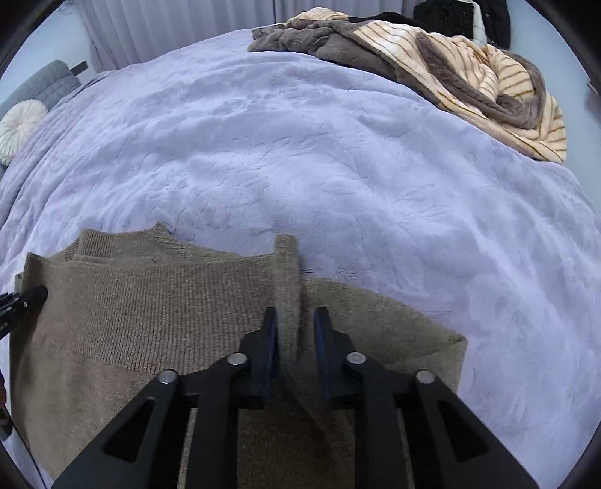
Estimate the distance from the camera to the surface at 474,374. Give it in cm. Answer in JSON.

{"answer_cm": 10.1}

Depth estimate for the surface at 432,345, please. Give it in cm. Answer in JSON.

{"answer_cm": 10.0}

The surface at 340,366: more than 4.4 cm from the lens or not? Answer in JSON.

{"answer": true}

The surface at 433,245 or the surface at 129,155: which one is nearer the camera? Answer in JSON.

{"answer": "surface at 433,245"}

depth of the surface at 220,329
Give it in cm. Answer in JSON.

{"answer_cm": 11.8}

